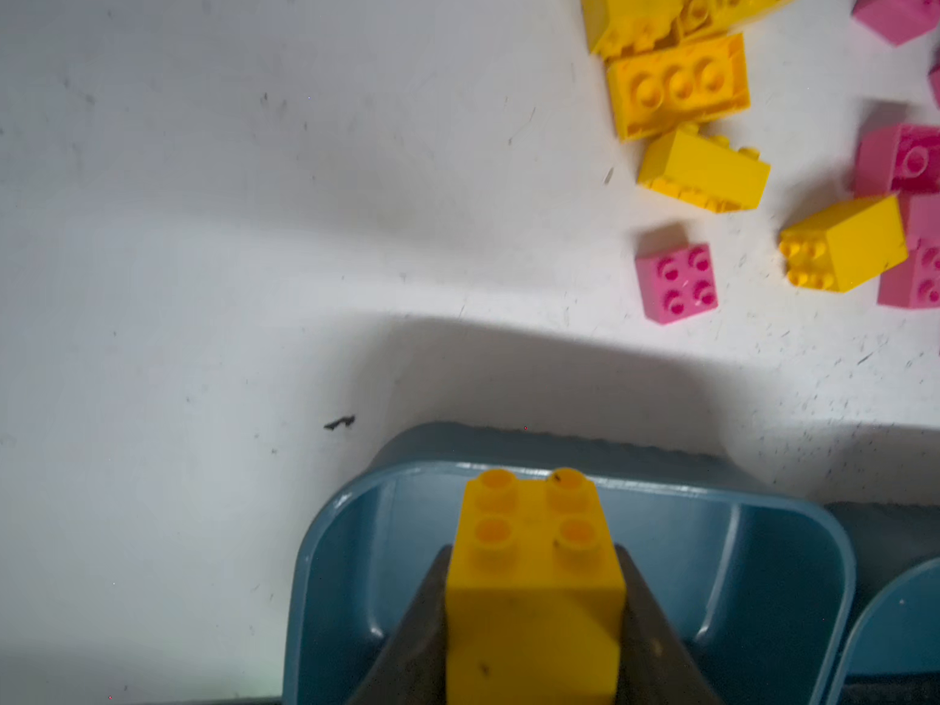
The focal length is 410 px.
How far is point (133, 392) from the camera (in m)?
0.19
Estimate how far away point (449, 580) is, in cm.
7.2
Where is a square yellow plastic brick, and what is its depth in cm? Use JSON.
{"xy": [534, 602], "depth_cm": 7.0}
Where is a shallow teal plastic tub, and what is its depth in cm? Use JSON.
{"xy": [741, 554], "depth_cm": 24.8}
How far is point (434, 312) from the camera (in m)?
0.21
